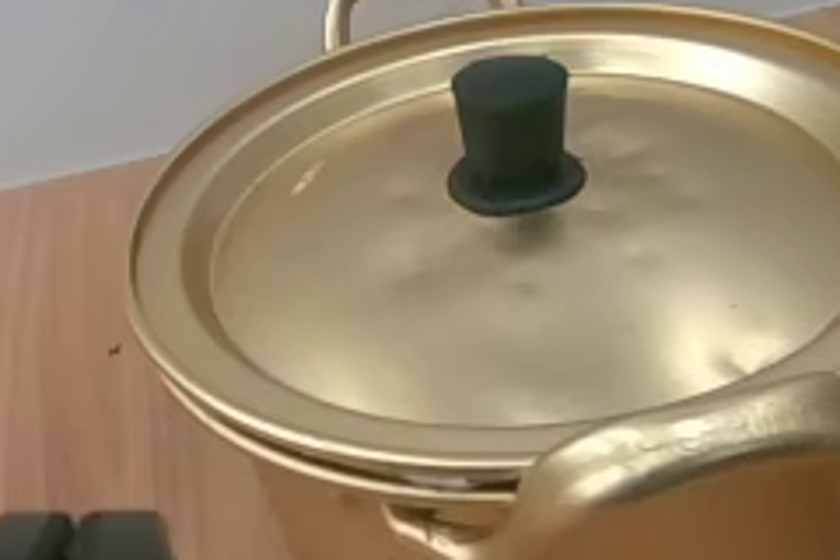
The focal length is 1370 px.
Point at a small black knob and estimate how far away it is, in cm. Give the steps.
Pixel: (512, 169)
Opposite edges: (516, 57), (516, 211)
Apparent size = 211 - 57 = 154 px
True size ~ 3.1 cm
Distance from the camera = focal length * true size / apparent size = 1370 * 3.1 / 154 = 27.6 cm
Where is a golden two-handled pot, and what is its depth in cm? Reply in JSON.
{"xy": [551, 299], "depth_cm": 25.0}
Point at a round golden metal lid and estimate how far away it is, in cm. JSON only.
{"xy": [778, 211], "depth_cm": 26.3}
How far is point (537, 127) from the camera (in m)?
0.264
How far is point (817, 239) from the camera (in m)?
0.254
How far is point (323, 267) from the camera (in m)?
0.277
